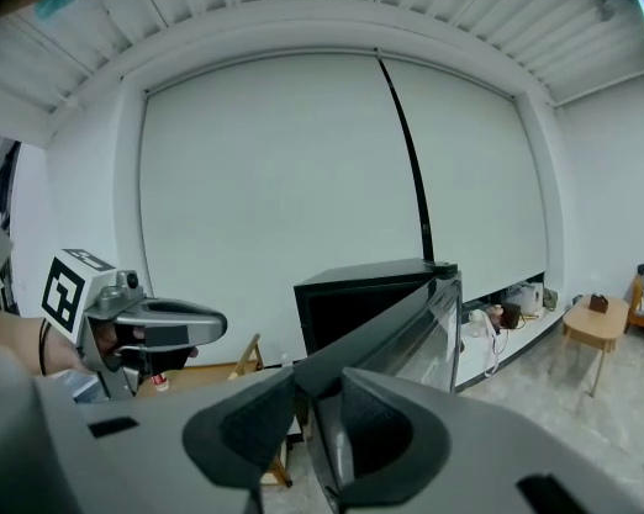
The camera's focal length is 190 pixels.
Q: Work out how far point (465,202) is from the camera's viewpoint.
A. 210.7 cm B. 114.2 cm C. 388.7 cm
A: B. 114.2 cm
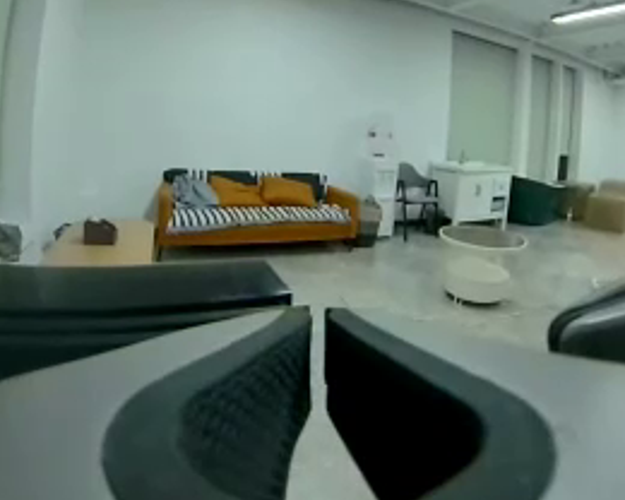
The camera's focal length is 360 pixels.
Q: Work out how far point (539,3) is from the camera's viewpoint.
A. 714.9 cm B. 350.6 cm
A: B. 350.6 cm
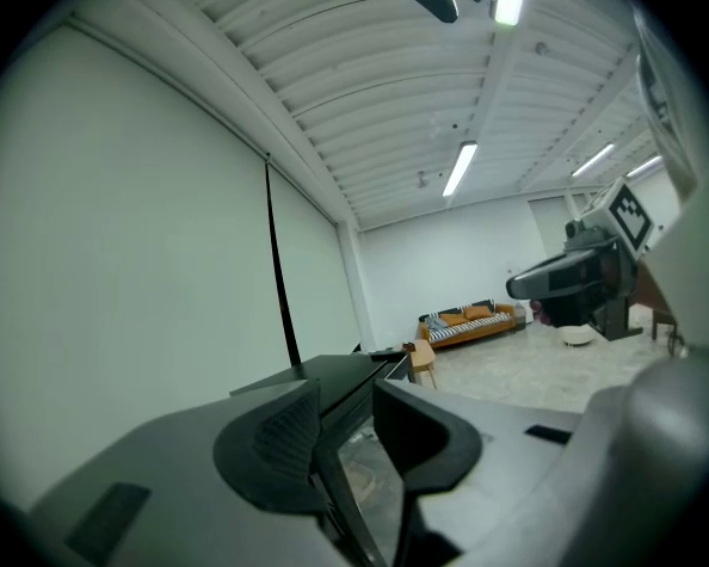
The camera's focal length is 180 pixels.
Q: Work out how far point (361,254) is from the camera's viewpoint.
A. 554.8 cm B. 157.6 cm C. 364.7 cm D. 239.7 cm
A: C. 364.7 cm
